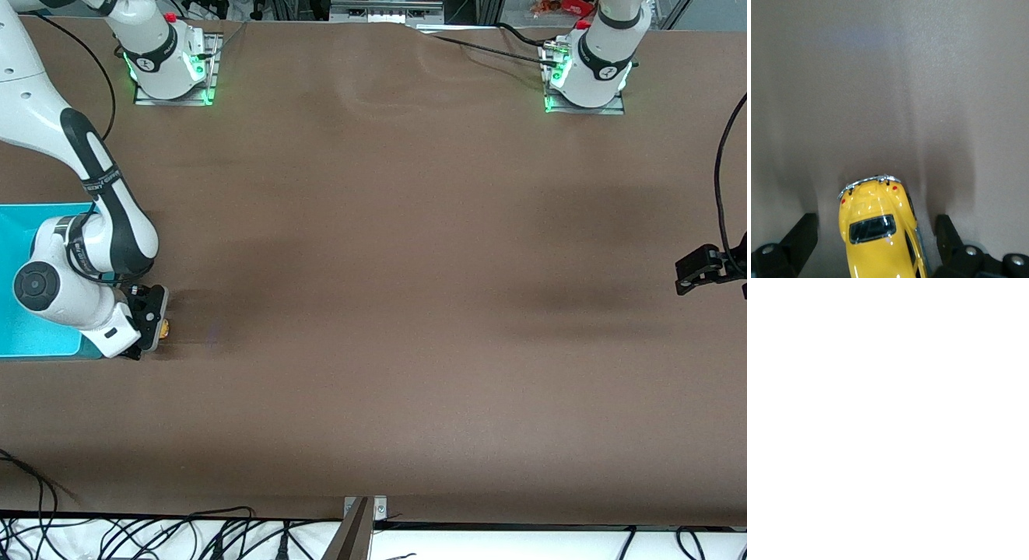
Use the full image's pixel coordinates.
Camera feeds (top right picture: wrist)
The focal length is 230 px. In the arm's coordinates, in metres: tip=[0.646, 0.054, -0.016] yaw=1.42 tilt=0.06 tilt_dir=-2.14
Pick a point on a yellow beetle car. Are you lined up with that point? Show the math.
Yellow beetle car: at (878, 231)
Where the gripper would land: (879, 221)
Gap right in the image ≈ 0.004 m
Gap up in the image ≈ 0.015 m (measured in the arm's xy plane; from this camera angle, the point appears below the landing spot)
Image right, in the arm's axes = (cos(yaw), sin(yaw)) = (cos(1.42), sin(1.42)) = (0.150, 0.989)
Image up, in the arm's axes = (-sin(yaw), cos(yaw)) = (-0.989, 0.150)
Move = gap right × image right + gap up × image up = 0.004 × (0.150, 0.989) + 0.015 × (-0.989, 0.150) = (-0.014, 0.006) m
Goal = tip + move = (0.646, 0.054) + (-0.014, 0.006) = (0.632, 0.060) m
Length of the move = √((-0.014)² + 0.006²) = 0.015 m
Lined up (within 0.02 m)? 0.015 < 0.02, so yes
